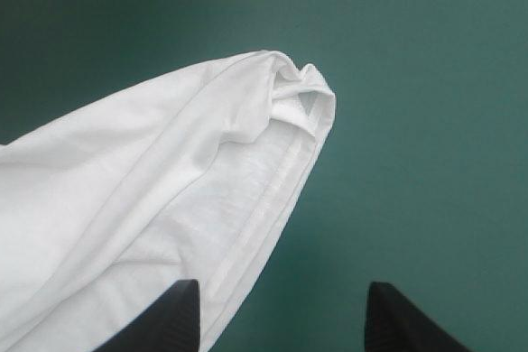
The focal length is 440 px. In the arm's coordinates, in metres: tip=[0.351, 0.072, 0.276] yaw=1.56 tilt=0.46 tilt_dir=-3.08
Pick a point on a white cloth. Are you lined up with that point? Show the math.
White cloth: pixel (169, 180)
Spot straight below the gripper: (287, 267)
Offset right in the picture ≈ -0.084 m
Offset up in the picture ≈ 0.058 m
Picture right, in the arm's axes = (cos(yaw), sin(yaw)) = (cos(1.56), sin(1.56)) = (0.011, 1.000)
Picture up, in the arm's axes = (-sin(yaw), cos(yaw)) = (-1.000, 0.011)
Move = offset right * picture right + offset up * picture up = -0.084 * (0.011, 1.000) + 0.058 * (-1.000, 0.011) = (-0.059, -0.083) m
Target = tip + move = (0.351, 0.072) + (-0.059, -0.083) = (0.292, -0.011) m
Length of the move = sqrt((-0.059)^2 + (-0.083)^2) = 0.102 m
Lined up (within 0.02 m)? 0.102 >= 0.02, so no
